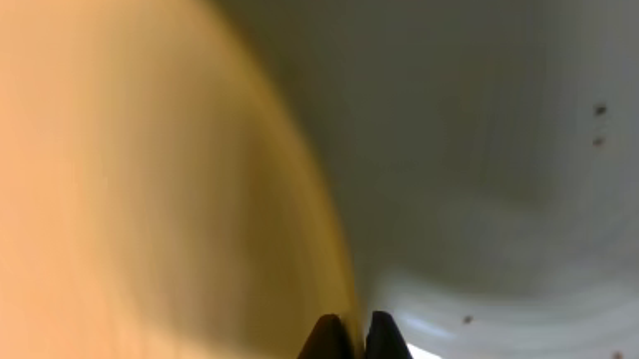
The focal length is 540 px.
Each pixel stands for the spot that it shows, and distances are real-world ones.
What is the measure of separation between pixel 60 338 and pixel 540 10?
13.5 centimetres

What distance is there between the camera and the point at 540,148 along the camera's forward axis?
0.111 m

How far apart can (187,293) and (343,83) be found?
59 millimetres

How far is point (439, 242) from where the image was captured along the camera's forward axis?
117mm

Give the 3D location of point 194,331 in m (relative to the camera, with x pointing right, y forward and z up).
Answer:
(-0.028, 0.124, -0.034)

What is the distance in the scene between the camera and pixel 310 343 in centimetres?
8.3

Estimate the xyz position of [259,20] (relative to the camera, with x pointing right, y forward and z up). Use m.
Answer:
(-0.013, 0.117, 0.035)

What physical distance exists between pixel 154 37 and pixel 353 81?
0.142ft

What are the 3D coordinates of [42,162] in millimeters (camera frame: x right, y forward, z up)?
(-64, 127, 4)

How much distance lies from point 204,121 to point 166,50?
17 mm

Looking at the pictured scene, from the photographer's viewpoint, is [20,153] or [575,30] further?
[20,153]

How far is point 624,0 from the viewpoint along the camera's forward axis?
0.339ft

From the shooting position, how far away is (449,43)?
11.1 cm

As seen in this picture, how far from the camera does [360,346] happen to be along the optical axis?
81 millimetres

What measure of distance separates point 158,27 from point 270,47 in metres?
0.024

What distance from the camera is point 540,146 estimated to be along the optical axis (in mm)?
110

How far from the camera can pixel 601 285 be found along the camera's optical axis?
0.112m

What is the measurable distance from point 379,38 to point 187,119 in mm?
45

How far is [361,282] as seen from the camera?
121mm
